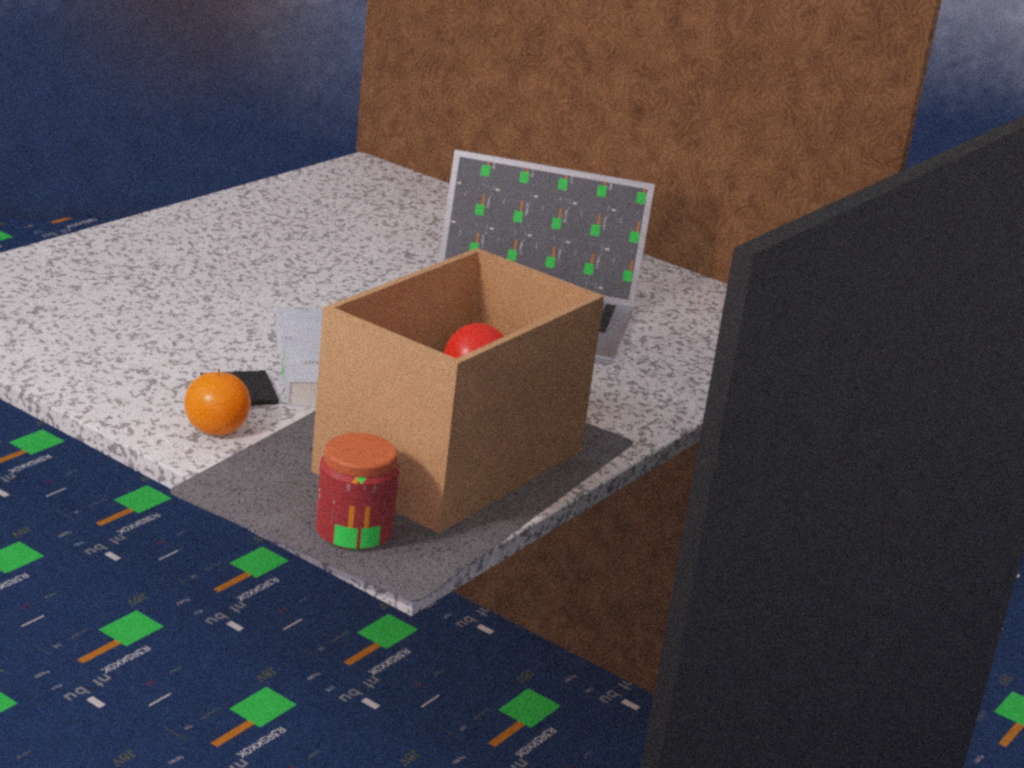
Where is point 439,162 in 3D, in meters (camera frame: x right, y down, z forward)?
(-0.131, -0.401, 3.141)

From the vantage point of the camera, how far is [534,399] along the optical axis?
2103mm

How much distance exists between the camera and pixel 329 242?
2816mm

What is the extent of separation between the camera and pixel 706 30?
2.735m

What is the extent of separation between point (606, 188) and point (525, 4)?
1.489 feet

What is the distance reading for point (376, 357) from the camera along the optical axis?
6.568 ft

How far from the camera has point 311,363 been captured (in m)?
2.316

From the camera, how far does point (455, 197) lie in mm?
2699

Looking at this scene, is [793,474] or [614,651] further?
[614,651]

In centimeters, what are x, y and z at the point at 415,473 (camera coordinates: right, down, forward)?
(-11.2, 10.4, 202.0)

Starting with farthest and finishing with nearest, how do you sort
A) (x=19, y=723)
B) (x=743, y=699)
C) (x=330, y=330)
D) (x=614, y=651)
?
(x=614, y=651) → (x=19, y=723) → (x=330, y=330) → (x=743, y=699)

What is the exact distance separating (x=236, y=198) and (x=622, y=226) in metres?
0.704

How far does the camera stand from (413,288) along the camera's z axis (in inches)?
84.77

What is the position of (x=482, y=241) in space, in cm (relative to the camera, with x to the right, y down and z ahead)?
(-4.6, -22.2, 270.5)

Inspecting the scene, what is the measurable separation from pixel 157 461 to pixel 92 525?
1477 mm

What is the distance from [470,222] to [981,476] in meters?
0.872

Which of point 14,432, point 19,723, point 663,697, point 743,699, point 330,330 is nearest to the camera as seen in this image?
point 663,697

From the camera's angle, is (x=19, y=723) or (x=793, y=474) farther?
(x=19, y=723)

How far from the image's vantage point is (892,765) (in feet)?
8.173

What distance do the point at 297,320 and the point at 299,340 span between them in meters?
0.067

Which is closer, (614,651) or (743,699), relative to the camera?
(743,699)

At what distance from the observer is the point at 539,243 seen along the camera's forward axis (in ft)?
8.826

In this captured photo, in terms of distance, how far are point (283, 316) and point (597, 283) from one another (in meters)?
0.519
